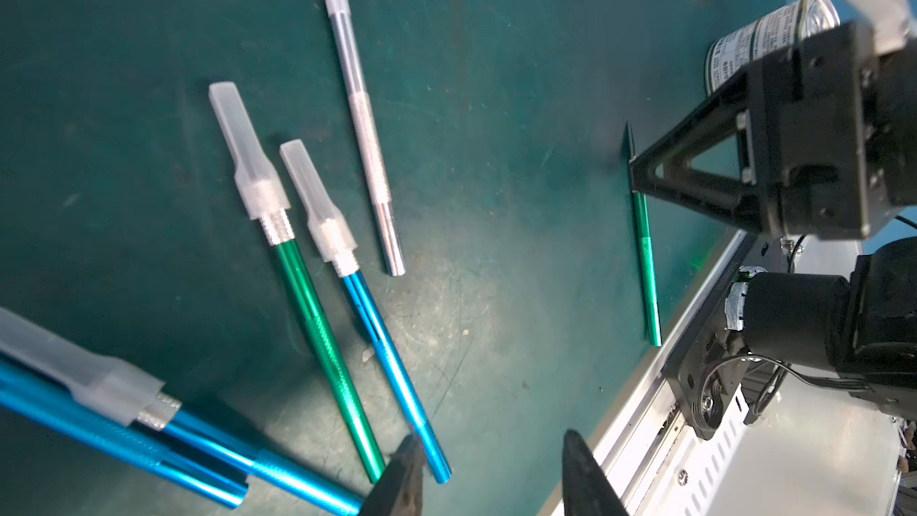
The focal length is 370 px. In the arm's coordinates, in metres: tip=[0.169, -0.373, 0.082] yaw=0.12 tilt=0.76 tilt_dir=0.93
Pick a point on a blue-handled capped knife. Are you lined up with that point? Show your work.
Blue-handled capped knife: pixel (387, 362)
Where the gripper would land, going straight down: (406, 363)
Gap right in the picture ≈ -0.008 m
Gap up in the picture ≈ 0.002 m
Picture right, in the arm's axes = (cos(yaw), sin(yaw)) = (cos(0.12), sin(0.12)) = (0.993, 0.120)
Picture up, in the arm's axes = (-sin(yaw), cos(yaw)) = (-0.120, 0.993)
Move = gap right × picture right + gap up × picture up = -0.008 × (0.993, 0.120) + 0.002 × (-0.120, 0.993) = (-0.008, 0.001) m
Goal = tip + move = (0.169, -0.373) + (-0.008, 0.001) = (0.161, -0.372) m
Length of the move = √((-0.008)² + 0.001²) = 0.008 m
Lined up (within 0.02 m)? 0.008 < 0.02, so yes
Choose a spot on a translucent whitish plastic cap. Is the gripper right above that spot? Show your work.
Translucent whitish plastic cap: pixel (249, 158)
Where the gripper would land, going straight down: (406, 363)
Gap right in the picture ≈ -0.054 m
Gap up in the picture ≈ 0.071 m
Picture right, in the arm's axes = (cos(yaw), sin(yaw)) = (cos(0.12), sin(0.12)) = (0.993, 0.120)
Picture up, in the arm's axes = (-sin(yaw), cos(yaw)) = (-0.120, 0.993)
Move = gap right × picture right + gap up × picture up = -0.054 × (0.993, 0.120) + 0.071 × (-0.120, 0.993) = (-0.062, 0.064) m
Goal = tip + move = (0.169, -0.373) + (-0.062, 0.064) = (0.107, -0.309) m
Length of the move = √((-0.062)² + 0.064²) = 0.089 m
Lined up (within 0.02 m)? 0.089 ≥ 0.02, so no
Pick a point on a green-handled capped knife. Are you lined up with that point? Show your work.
Green-handled capped knife: pixel (312, 323)
Where the gripper would land, going straight down: (406, 363)
Gap right in the picture ≈ -0.034 m
Gap up in the picture ≈ 0.019 m
Picture right, in the arm's axes = (cos(yaw), sin(yaw)) = (cos(0.12), sin(0.12)) = (0.993, 0.120)
Picture up, in the arm's axes = (-sin(yaw), cos(yaw)) = (-0.120, 0.993)
Move = gap right × picture right + gap up × picture up = -0.034 × (0.993, 0.120) + 0.019 × (-0.120, 0.993) = (-0.036, 0.015) m
Goal = tip + move = (0.169, -0.373) + (-0.036, 0.015) = (0.133, -0.358) m
Length of the move = √((-0.036)² + 0.015²) = 0.039 m
Lined up (within 0.02 m)? 0.039 ≥ 0.02, so no
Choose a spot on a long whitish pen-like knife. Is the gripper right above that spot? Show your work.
Long whitish pen-like knife: pixel (351, 70)
Where the gripper would land, going straight down: (406, 363)
Gap right in the picture ≈ -0.023 m
Gap up in the picture ≈ 0.107 m
Picture right, in the arm's axes = (cos(yaw), sin(yaw)) = (cos(0.12), sin(0.12)) = (0.993, 0.120)
Picture up, in the arm's axes = (-sin(yaw), cos(yaw)) = (-0.120, 0.993)
Move = gap right × picture right + gap up × picture up = -0.023 × (0.993, 0.120) + 0.107 × (-0.120, 0.993) = (-0.036, 0.103) m
Goal = tip + move = (0.169, -0.373) + (-0.036, 0.103) = (0.133, -0.270) m
Length of the move = √((-0.036)² + 0.103²) = 0.109 m
Lined up (within 0.02 m)? 0.109 ≥ 0.02, so no
